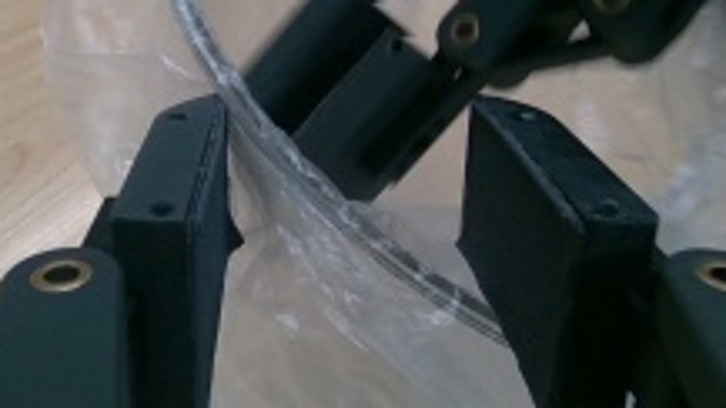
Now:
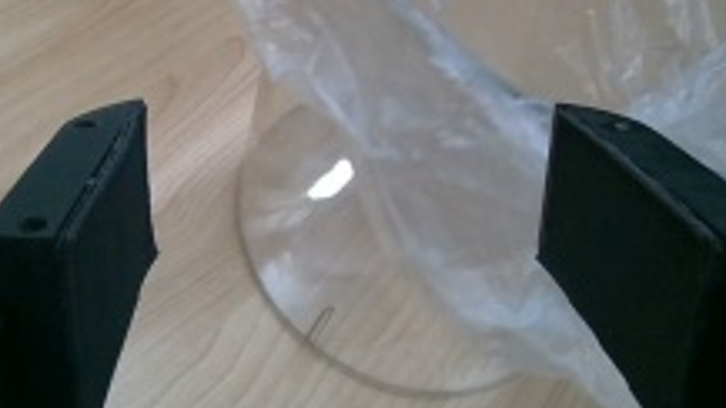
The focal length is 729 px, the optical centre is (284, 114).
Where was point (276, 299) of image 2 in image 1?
out of view
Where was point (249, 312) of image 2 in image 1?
out of view
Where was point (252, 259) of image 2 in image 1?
hidden
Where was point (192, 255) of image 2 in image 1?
hidden
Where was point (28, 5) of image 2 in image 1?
out of view
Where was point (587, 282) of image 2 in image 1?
on the gripper
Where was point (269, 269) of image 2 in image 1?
hidden
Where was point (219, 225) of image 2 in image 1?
hidden
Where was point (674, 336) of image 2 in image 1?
on the gripper
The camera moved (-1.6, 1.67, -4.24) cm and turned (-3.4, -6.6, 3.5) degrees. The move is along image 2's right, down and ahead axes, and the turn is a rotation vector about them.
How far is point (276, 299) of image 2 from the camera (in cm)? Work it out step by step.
Match in image 1: out of view, so can't triangulate
Depth by eye ≈ 26.7 cm
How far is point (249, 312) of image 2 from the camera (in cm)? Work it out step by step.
Match in image 1: out of view, so can't triangulate
Depth by eye ≈ 26.4 cm
